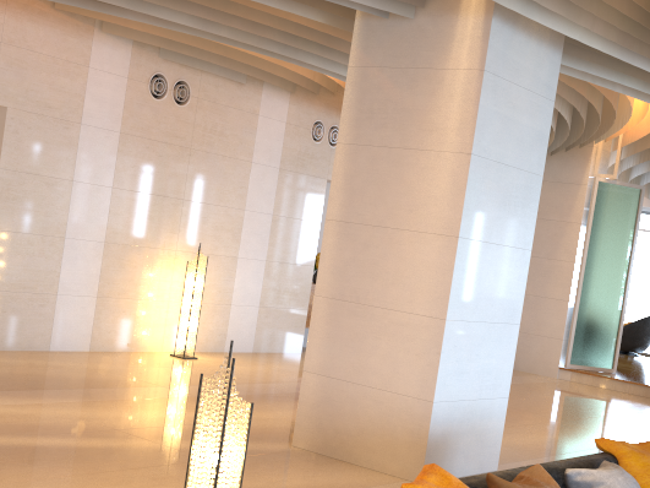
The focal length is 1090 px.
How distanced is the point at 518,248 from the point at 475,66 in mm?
1623

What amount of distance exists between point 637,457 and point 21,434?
14.1ft

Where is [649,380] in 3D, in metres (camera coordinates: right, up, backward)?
(5.37, -2.26, -17.99)

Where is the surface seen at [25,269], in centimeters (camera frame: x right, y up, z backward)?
(-330, -28, -1188)

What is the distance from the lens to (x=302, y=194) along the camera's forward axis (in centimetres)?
1568

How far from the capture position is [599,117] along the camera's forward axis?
14980 millimetres

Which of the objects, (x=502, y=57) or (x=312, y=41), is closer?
(x=502, y=57)

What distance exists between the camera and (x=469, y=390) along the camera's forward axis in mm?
8550

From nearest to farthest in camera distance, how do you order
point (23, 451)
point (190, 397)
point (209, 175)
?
point (23, 451)
point (190, 397)
point (209, 175)

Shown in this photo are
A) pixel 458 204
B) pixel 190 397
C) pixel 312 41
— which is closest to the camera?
pixel 458 204

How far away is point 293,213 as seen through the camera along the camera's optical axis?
1555 cm

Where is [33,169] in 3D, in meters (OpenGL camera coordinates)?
(-3.18, 0.81, -11.82)

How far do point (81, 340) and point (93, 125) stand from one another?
2493 mm

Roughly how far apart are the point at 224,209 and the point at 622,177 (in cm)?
1089

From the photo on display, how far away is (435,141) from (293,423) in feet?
10.3

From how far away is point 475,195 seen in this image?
823cm

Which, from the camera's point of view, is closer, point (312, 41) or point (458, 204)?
point (458, 204)

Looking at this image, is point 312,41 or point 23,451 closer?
point 23,451

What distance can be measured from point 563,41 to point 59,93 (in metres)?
5.69

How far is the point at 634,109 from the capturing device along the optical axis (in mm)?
16128

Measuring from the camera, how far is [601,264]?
59.6ft

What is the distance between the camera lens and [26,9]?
37.7 ft

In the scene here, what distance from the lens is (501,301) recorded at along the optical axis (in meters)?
8.80
